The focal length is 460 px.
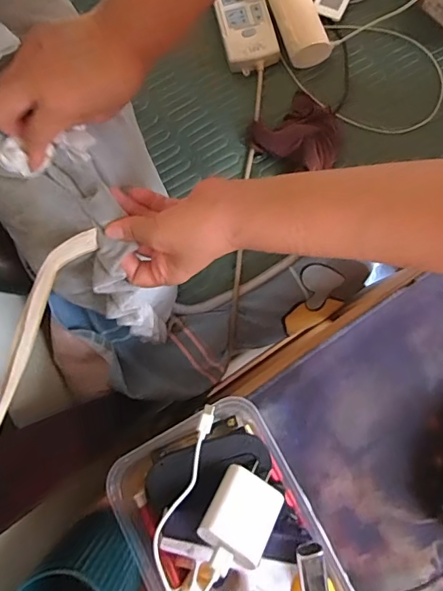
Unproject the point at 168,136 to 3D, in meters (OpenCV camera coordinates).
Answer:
(-0.079, -0.242, 0.668)

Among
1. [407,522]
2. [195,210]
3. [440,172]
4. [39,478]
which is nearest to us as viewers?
[440,172]

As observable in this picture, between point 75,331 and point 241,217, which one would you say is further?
point 75,331

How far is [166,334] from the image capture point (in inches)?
24.33

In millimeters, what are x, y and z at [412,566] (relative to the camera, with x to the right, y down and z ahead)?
(166, 228, 434)

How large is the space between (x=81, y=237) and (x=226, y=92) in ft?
1.300

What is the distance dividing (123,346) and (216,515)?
0.310 m

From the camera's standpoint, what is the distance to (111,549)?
0.407m

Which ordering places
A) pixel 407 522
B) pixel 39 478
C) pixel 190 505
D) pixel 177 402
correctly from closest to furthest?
pixel 190 505
pixel 407 522
pixel 39 478
pixel 177 402

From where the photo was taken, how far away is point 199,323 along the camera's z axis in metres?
0.633

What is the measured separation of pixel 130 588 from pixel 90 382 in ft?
0.970

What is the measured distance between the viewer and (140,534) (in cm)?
42.6

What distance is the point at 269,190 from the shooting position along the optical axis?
338mm

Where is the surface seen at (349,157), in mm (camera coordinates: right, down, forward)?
(191, -206, 650)

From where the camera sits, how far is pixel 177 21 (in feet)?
1.045

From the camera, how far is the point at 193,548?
387mm

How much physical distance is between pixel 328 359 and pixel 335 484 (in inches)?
4.32

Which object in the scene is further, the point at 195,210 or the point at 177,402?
the point at 177,402

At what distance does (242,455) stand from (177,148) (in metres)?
0.440

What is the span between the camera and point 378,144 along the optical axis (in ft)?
2.121

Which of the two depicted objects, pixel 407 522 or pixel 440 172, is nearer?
pixel 440 172

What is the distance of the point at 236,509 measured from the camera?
368 mm

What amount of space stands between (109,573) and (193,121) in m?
0.542
